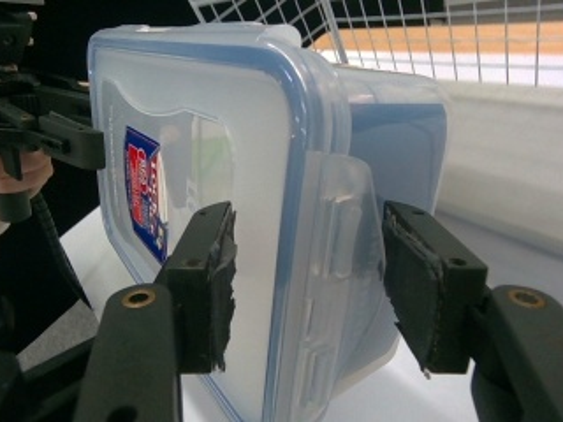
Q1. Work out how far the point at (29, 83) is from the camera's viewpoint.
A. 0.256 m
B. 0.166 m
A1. A

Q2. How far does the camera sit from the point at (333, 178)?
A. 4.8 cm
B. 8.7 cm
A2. B

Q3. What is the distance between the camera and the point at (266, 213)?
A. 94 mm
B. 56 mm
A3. A

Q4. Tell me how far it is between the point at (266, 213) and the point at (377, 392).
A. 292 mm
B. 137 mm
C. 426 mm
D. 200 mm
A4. D

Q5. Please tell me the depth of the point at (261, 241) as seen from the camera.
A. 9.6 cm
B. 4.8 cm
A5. A

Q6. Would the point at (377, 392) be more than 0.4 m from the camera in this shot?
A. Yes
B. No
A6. B

